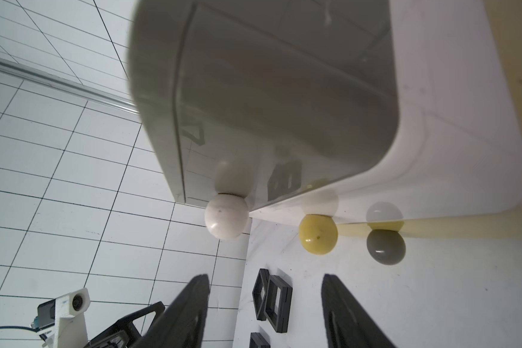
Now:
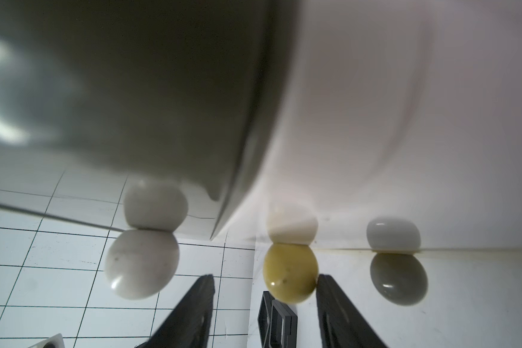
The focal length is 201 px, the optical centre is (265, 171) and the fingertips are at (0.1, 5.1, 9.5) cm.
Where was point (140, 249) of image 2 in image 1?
[233, 206]
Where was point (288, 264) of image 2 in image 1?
[320, 227]
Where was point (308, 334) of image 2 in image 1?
[303, 300]
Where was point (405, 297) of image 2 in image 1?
[389, 258]
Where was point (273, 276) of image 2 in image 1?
[308, 235]
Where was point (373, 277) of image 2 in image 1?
[368, 245]
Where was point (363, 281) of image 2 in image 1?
[361, 247]
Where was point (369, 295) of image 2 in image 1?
[364, 258]
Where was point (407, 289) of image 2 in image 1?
[391, 253]
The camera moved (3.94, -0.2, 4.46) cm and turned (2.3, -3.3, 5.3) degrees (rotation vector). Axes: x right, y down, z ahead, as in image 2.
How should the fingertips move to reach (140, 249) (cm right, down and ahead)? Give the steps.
Same point in image 1: (233, 206)
Lens distortion: small
With the camera's turn undone = (233, 206) rotated by (-2.3, 3.3, -5.3) degrees = (248, 216)
Shift in x = 248 − 140 = 108 px
Pixels from centre = 248 − 265 = -17 px
Depth = (focal length × move right − pixels from centre × move ahead) / shift = (201 × 3.94 − (-17) × 4.46) / 108 = (791.94 − (-75.82)) / 108 = 867.76 / 108 = 8.0 cm
Right of the camera ≈ -5.0 cm
Down from the camera ≈ 2.9 cm
Offset = (right, down, depth) − fingertips = (-5.0, 2.9, 8.0) − (0.1, 5.1, 9.5) = (-5.1, -2.2, -1.5) cm
Between the fingers? no
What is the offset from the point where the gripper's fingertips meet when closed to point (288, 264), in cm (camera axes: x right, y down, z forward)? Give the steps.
Same point in image 1: (320, 227)
Lens distortion: small
With the camera's turn undone = (320, 227) rotated by (-2.3, 3.3, -5.3) degrees = (339, 231)
Shift in x = 339 − 288 = 51 px
Pixels from centre = 339 − 265 = 74 px
Depth = (focal length × move right − pixels from centre × move ahead) / shift = (201 × 3.94 − 74 × 4.46) / 51 = (791.94 − 330.04) / 51 = 461.9 / 51 = 9.1 cm
Right of the camera ≈ 1.1 cm
Down from the camera ≈ 3.9 cm
Offset = (right, down, depth) − fingertips = (1.1, 3.9, 9.1) − (0.1, 5.1, 9.5) = (1.0, -1.2, -0.4) cm
Between the fingers? maybe
